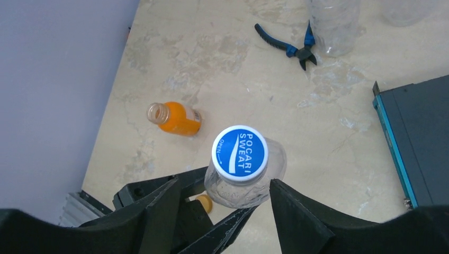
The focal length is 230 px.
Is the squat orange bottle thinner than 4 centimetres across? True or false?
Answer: false
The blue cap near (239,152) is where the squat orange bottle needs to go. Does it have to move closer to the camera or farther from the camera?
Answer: closer
